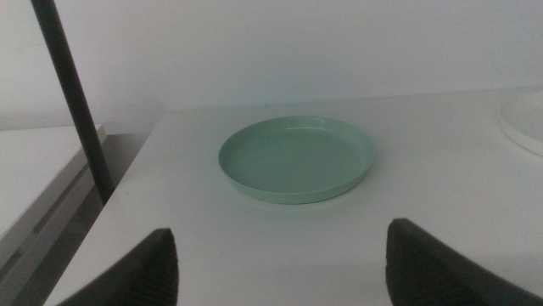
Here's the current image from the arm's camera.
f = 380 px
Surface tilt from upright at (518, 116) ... 89°
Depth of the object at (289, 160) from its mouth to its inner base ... 17 mm
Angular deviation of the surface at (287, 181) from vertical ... 90°
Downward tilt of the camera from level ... 29°
